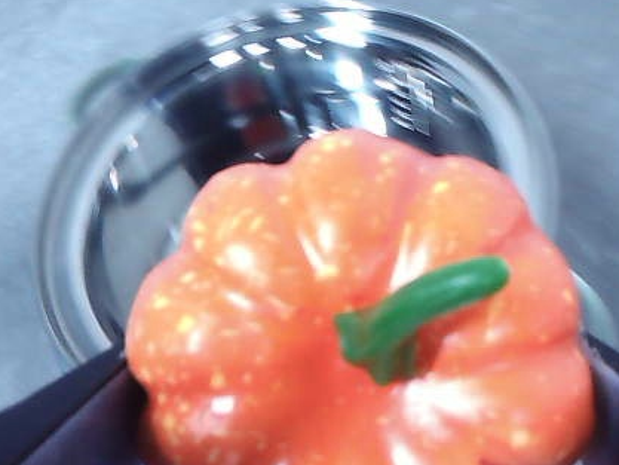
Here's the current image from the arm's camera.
**How far is point (218,241) from where the picture was taken?**
9.9 centimetres

**i need the depth for the orange ribbed pumpkin seen at (367,367)**
9.0 centimetres

**If I'm looking through this camera, how far away is point (535,329)?**
9.2 centimetres

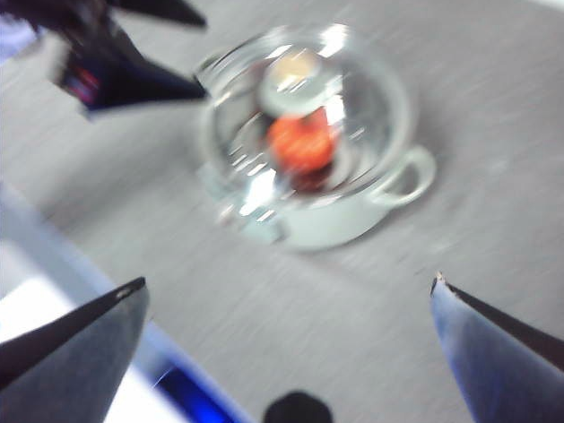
**How far is point (151,118) from where the picture was taken?**
63.1 centimetres

**i need the depth for point (493,106)**
56.1 centimetres

**If I'm looking through this camera, how far away is the pumpkin seen at (302,142)?**
46.0 centimetres

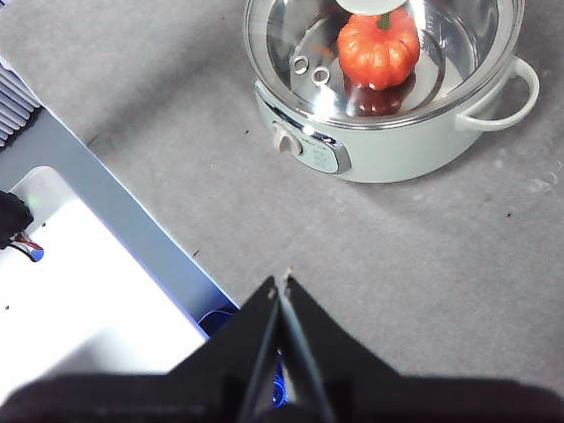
**How far is the desk seen at (432,263) from where the picture was taken?**
44.6 centimetres

**i need the depth for the pumpkin seen at (379,46)**
41.9 centimetres

**If I'm looking through this camera, how far away is point (43,261)?**
53.3 centimetres

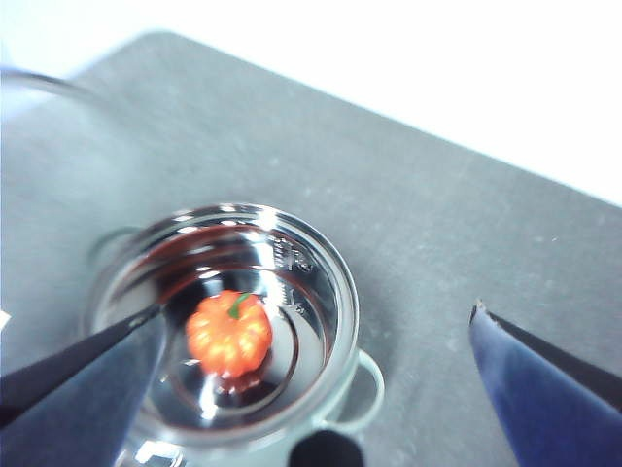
**How far is point (4,133) from where the picture was taken?**
69.0 centimetres

**i need the depth for the pot seen at (321,293)**
43.9 centimetres

**If I'm looking through this camera, how far away is point (483,304)?**
54.3 centimetres

